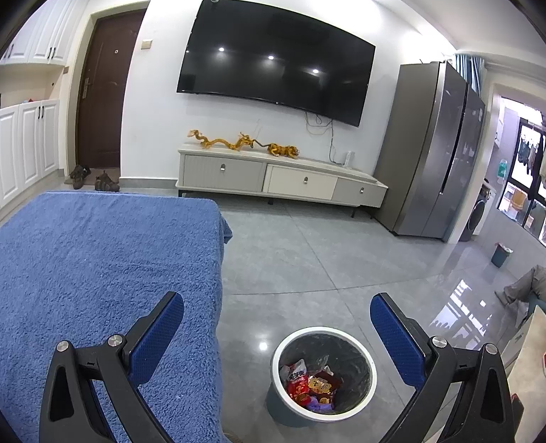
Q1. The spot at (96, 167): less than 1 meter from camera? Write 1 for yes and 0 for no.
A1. 0

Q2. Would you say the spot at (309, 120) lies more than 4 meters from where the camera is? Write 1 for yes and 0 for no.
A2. 0

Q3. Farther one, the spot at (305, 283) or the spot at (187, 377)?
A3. The spot at (305, 283).

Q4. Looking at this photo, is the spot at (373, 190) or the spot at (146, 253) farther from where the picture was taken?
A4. The spot at (373, 190).

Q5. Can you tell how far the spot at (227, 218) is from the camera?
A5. 1.45 meters.

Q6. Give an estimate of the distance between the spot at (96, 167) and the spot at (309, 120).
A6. 2.45 meters.

